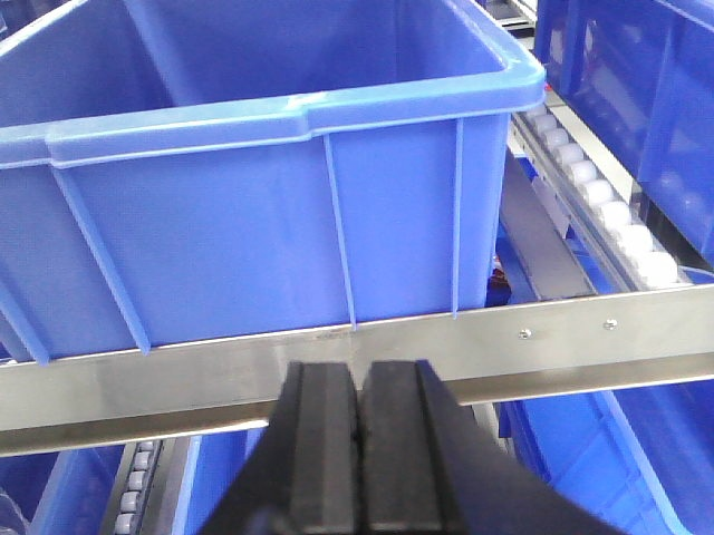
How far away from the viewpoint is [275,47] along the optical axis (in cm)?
67.5

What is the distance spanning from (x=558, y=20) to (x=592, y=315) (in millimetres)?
398

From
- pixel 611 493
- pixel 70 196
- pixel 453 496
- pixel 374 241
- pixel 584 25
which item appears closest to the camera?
pixel 453 496

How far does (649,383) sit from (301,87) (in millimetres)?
509

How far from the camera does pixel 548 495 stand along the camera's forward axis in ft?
0.23

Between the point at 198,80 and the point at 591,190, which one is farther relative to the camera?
the point at 198,80

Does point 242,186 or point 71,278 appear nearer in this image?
point 242,186

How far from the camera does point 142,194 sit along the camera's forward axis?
0.29m

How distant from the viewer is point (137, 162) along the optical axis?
28.1 cm

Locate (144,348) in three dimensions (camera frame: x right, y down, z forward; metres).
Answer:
(-0.138, 0.065, 0.361)

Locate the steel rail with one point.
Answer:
(169, 380)

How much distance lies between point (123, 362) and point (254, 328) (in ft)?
0.30

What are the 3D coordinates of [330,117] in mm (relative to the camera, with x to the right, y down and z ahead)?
(-12, -63, 264)

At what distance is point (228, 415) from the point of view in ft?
1.34

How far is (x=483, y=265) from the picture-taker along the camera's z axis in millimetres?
344

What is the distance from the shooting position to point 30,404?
0.39 metres

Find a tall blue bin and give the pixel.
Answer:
(258, 213)

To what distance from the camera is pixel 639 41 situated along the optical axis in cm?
45.4

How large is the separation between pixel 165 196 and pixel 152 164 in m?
0.02
